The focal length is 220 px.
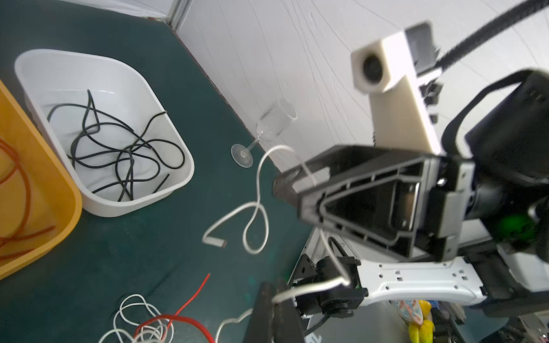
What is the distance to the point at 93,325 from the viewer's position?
0.792ft

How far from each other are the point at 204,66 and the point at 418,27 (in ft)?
2.180

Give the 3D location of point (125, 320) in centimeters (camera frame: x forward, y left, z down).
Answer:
(26.2, 18.2, 17.0)

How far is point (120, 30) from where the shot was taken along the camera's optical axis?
495 millimetres

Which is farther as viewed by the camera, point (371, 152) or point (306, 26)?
point (306, 26)

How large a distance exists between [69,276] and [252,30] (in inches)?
24.08

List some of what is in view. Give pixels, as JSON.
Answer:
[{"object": "thin white cable", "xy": [257, 200]}]

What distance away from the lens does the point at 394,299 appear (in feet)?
1.250

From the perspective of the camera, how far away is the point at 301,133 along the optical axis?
63.7cm

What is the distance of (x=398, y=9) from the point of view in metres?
0.467

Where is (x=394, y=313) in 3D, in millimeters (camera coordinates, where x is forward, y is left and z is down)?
(702, -384, 427)

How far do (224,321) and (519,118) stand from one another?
15.69 inches

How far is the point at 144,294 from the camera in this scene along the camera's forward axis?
287 mm

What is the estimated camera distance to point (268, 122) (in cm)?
47.6

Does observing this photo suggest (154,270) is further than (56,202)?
Yes

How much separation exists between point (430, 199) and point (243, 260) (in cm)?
35.5

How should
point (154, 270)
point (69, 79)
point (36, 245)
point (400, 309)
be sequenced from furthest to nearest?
point (400, 309)
point (69, 79)
point (154, 270)
point (36, 245)

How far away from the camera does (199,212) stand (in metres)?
0.406
